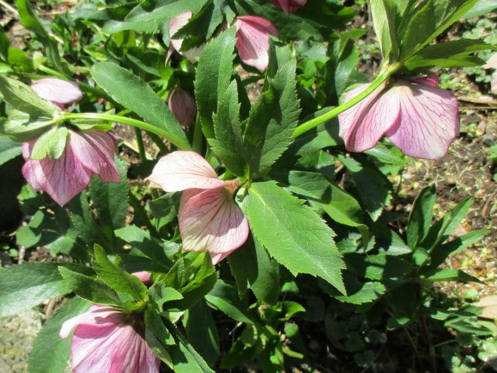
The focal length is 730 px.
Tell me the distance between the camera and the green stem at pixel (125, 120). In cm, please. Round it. The picture puts the green stem at pixel (125, 120) at a depth of 39 cm.
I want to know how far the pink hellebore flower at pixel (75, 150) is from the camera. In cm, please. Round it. From where the picture was taken, the pink hellebore flower at pixel (75, 150) is about 38 cm away.
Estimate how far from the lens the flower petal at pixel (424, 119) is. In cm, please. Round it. The flower petal at pixel (424, 119) has a depth from the camera of 35 cm.
